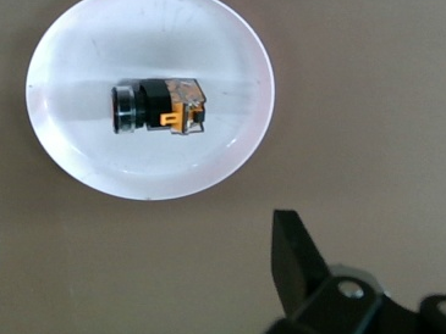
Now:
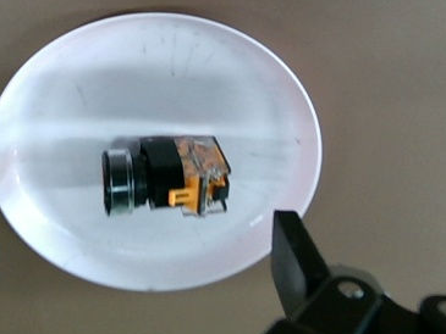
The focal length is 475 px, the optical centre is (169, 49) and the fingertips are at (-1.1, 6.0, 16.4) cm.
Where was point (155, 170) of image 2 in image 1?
[150, 98]
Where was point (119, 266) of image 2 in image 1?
[124, 181]
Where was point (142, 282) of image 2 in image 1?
[142, 193]
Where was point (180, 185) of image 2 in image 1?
[168, 110]
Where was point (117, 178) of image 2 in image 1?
[123, 106]
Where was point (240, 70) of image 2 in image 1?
[213, 27]
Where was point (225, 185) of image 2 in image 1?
[202, 111]
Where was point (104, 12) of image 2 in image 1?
out of view
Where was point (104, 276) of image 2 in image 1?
[113, 188]
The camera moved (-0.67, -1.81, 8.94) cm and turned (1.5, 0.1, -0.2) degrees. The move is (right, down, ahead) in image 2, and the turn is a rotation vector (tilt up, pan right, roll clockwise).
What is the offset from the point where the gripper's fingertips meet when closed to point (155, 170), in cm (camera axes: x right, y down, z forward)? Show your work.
Same point in image 1: (150, 98)
Lens distortion: small
With the camera's turn undone = (150, 98) rotated by (-1.5, -0.1, 0.2) degrees = (149, 111)
Shift in y = 111 - 170 = -59 px
Pixels from centre = 111 - 49 = 62 px
Depth = (focal length * move down - pixels from centre * move ahead) / shift = (475 * (-1.81) - 62 * 8.94) / (-59) = (-859.75 - 554.28) / (-59) = -1414.03 / (-59) = 24.0 cm
Right of the camera = (x - centre x) * depth / focal length = (155 - 169) * 24.0 / 475 = -0.7 cm
Down from the camera = (y - centre y) * depth / focal length = (170 - 49) * 24.0 / 475 = 6.1 cm
From the fingertips = (right, down, depth) - fingertips = (-0.7, 6.1, 24.0) - (-1.1, 6.0, 16.4) = (0.4, 0.1, 7.6) cm
If I closed now, would that point be between the fingertips? no
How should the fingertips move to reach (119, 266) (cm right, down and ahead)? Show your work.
Same point in image 1: (124, 181)
Lens distortion: small
With the camera's turn undone = (124, 181) rotated by (-1.5, -0.1, 0.2) degrees = (122, 194)
Shift in y = 194 - 266 = -72 px
Pixels from centre = 194 - 49 = 145 px
Depth = (focal length * move down - pixels from centre * move ahead) / shift = (475 * (-1.81) - 145 * 8.94) / (-72) = (-859.75 - 1296.3) / (-72) = -2156.05 / (-72) = 29.9 cm
Right of the camera = (x - centre x) * depth / focal length = (119 - 169) * 29.9 / 475 = -3.1 cm
Down from the camera = (y - centre y) * depth / focal length = (266 - 49) * 29.9 / 475 = 13.7 cm
From the fingertips = (right, down, depth) - fingertips = (-3.1, 13.7, 29.9) - (-1.1, 6.0, 16.4) = (-2.0, 7.7, 13.5) cm
If I closed now, would that point be between the fingertips? no
